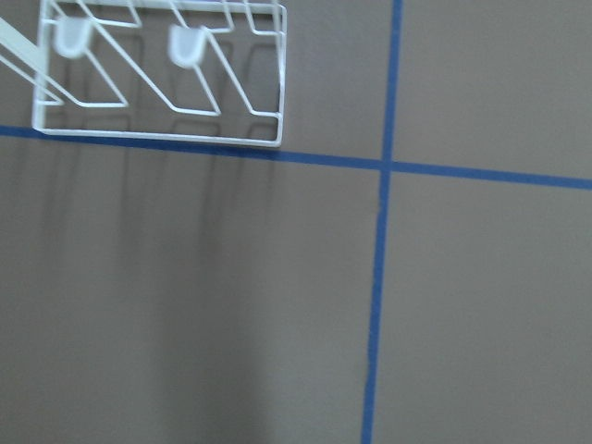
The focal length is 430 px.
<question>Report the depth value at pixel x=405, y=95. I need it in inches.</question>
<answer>16.3</answer>
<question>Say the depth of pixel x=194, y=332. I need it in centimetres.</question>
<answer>39.9</answer>
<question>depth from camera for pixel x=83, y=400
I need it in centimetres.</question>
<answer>39.4</answer>
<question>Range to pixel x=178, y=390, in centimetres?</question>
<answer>39.6</answer>
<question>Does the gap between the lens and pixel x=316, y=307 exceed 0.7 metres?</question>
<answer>No.</answer>
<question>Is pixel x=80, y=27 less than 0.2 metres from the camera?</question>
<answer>No.</answer>
